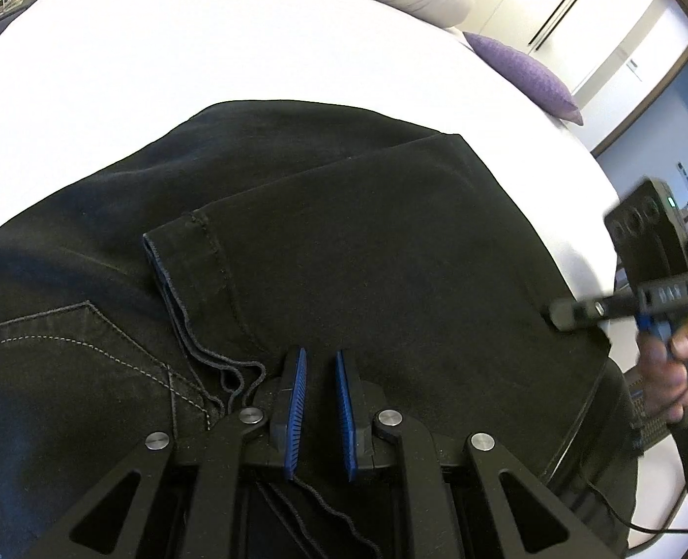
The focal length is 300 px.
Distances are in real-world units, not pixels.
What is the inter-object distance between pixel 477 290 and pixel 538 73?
0.898 metres

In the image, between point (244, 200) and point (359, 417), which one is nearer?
point (359, 417)

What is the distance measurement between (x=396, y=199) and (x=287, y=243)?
7.5cm

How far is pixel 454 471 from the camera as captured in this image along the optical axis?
0.063m

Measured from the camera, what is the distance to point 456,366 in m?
0.143

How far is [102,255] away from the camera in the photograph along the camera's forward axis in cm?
12.0

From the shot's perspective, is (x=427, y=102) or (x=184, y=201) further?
(x=427, y=102)

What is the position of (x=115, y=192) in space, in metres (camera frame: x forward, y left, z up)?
(0.134, 0.130, 0.052)

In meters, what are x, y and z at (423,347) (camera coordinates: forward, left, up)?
(0.142, -0.039, -0.033)

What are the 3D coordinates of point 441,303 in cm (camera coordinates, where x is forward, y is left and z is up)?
(15.7, -5.3, -1.3)

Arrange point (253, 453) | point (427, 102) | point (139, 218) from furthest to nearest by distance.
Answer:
point (427, 102), point (139, 218), point (253, 453)

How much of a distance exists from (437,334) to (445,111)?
350 mm

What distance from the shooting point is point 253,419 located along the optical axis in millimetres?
72

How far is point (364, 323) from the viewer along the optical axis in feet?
0.448

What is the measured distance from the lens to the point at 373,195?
17.2 cm

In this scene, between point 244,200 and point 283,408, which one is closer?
point 283,408

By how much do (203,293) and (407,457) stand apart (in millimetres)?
97

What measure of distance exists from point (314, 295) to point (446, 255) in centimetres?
8.6

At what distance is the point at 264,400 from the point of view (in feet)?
0.276

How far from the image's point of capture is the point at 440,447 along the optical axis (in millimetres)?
69

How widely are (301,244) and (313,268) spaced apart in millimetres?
14

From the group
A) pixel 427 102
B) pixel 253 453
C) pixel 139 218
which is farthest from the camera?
pixel 427 102

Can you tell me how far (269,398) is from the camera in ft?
0.280
